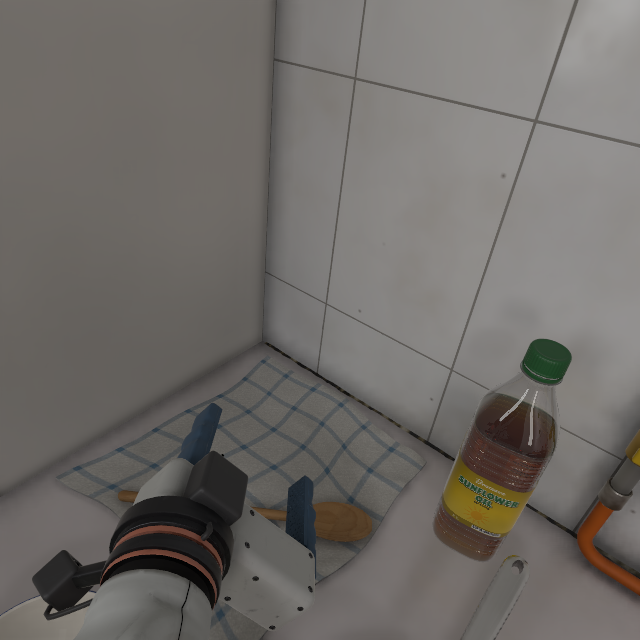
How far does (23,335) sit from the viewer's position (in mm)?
497

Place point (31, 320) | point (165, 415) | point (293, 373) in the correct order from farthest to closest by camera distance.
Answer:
point (293, 373) → point (165, 415) → point (31, 320)

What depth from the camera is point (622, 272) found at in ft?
1.462

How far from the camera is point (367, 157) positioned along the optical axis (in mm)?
568

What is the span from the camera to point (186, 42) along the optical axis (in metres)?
0.498

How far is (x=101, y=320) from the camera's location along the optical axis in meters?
0.565

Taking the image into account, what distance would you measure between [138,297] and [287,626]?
397mm

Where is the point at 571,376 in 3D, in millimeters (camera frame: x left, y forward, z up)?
(-268, 516, -60)

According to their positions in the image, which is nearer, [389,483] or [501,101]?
[501,101]

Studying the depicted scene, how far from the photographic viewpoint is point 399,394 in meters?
0.688

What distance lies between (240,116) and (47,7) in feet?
0.779

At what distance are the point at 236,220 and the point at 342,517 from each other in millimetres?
408

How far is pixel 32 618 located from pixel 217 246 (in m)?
0.446

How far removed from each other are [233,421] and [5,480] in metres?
0.274

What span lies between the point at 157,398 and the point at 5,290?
28.3 centimetres

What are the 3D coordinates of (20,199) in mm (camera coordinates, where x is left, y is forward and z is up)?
(271, 439, 109)

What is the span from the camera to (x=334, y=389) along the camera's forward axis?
0.762 m

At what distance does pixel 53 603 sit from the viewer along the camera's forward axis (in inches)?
11.59

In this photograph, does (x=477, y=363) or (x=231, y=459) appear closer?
(x=477, y=363)

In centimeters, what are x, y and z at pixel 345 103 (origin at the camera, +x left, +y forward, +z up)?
(-2.9, 55.8, 24.9)

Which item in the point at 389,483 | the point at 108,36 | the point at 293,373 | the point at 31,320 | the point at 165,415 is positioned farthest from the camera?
the point at 293,373

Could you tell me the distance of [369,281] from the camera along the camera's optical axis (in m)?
0.640

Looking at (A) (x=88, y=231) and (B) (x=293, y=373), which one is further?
(B) (x=293, y=373)
